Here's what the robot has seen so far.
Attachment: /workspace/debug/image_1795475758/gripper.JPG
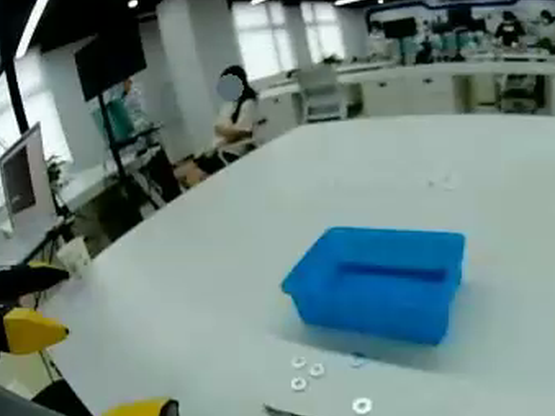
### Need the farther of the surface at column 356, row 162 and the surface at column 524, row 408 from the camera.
That would be the surface at column 356, row 162.

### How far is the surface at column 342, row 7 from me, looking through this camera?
Approximately 4.895 metres.

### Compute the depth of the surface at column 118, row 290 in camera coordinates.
Maybe 0.538 metres.

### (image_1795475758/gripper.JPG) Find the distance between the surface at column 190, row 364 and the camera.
It's roughly 0.339 metres from the lens.

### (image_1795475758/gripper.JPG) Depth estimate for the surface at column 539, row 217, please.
I'd say 0.360 metres.

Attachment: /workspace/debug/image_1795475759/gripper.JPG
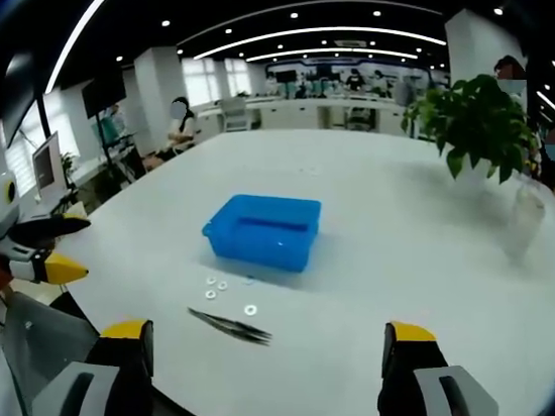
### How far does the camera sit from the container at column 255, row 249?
Maybe 0.302 metres.

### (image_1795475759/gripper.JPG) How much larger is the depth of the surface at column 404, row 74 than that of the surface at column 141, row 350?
My estimate is 3.558 metres.

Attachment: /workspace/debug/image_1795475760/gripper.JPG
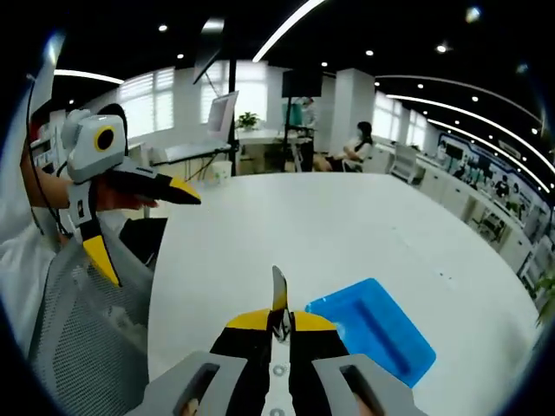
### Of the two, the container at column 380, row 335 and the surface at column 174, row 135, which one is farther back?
The surface at column 174, row 135.

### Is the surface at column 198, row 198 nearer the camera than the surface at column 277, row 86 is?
Yes

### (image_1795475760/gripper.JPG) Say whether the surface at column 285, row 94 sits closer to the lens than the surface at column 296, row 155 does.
Yes

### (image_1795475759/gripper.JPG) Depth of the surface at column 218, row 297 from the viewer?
Roughly 0.272 metres from the viewpoint.

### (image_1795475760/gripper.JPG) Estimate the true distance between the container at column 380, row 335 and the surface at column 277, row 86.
About 4.593 metres, straight-line.

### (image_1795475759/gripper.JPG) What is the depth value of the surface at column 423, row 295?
Roughly 0.229 metres.

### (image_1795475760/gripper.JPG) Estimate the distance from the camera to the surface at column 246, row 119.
It's roughly 2.682 metres from the lens.

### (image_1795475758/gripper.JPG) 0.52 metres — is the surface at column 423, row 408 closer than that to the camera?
Yes

